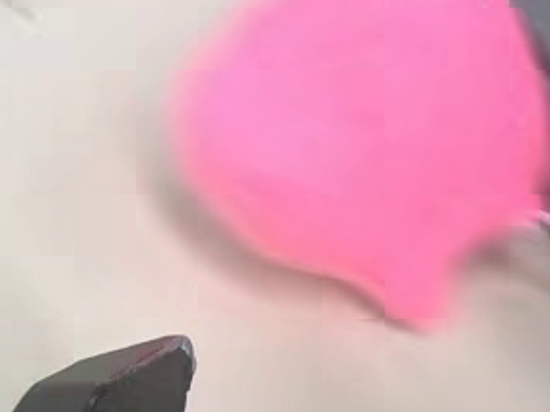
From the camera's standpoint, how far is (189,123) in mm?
190

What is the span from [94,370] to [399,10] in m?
0.134

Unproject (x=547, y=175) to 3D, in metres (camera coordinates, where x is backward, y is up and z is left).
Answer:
(-0.197, 0.008, -0.072)

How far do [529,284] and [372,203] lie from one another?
0.059m

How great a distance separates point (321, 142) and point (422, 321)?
0.175 ft

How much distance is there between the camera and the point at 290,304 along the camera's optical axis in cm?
20.2

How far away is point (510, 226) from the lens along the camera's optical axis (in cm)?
19.1

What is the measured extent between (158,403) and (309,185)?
0.093 meters

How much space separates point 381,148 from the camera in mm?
180

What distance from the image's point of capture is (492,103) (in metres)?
0.191

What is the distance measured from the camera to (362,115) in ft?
0.591

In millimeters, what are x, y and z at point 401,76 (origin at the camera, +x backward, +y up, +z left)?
(-184, 31, -30)

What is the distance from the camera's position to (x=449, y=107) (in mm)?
186

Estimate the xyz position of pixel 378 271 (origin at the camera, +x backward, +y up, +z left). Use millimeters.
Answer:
(-183, -16, -25)

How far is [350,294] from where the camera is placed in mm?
204

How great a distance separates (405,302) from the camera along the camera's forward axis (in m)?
0.187
